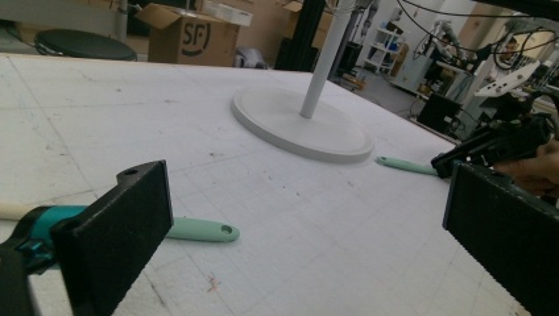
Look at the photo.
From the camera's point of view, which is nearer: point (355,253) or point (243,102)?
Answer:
point (355,253)
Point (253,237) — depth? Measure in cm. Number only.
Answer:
19.9
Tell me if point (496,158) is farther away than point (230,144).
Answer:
Yes
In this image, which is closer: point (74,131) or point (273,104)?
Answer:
point (74,131)
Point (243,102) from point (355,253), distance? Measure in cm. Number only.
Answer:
24.6
